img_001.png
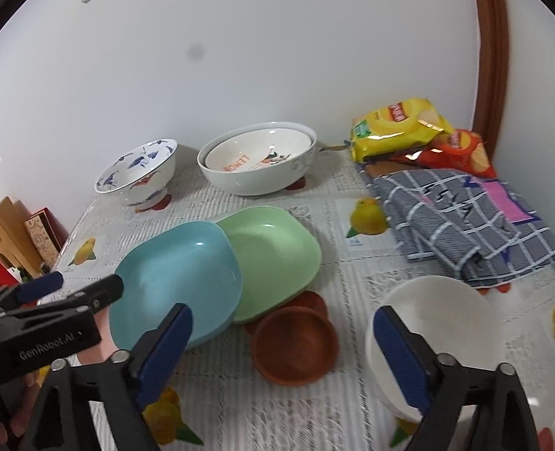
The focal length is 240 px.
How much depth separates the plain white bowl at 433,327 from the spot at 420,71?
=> Approx. 19 cm.
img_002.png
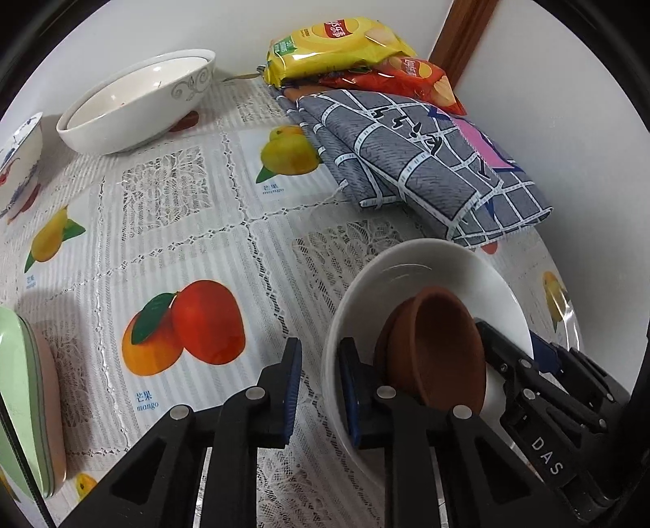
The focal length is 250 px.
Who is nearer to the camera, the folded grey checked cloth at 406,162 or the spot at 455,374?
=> The spot at 455,374.
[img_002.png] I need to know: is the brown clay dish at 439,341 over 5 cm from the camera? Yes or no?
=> Yes.
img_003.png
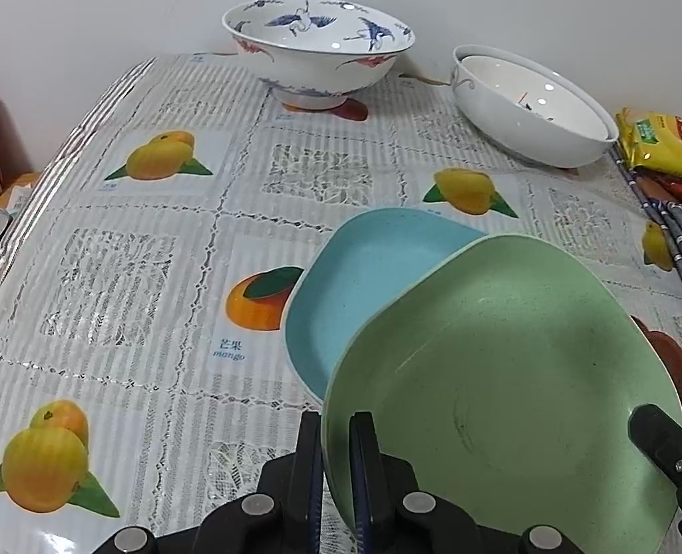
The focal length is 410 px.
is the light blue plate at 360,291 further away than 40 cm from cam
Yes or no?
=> No.
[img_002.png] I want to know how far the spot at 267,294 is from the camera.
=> Approx. 15 cm.
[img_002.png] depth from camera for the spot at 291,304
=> Approx. 15 cm.
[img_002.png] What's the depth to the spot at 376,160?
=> Approx. 15 cm.
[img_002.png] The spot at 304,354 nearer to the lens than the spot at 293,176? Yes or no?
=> Yes.
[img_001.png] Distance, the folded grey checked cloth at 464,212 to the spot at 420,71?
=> Approx. 33 cm.
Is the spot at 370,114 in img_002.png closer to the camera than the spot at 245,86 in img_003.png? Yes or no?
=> Yes.
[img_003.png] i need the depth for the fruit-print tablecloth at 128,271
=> Approx. 23 cm.
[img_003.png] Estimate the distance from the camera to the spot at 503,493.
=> Approx. 13 cm.
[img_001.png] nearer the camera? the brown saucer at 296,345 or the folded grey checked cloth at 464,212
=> The brown saucer.
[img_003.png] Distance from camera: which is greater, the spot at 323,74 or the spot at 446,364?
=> The spot at 323,74.
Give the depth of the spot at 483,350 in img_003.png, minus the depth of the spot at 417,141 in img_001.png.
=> -18 cm.
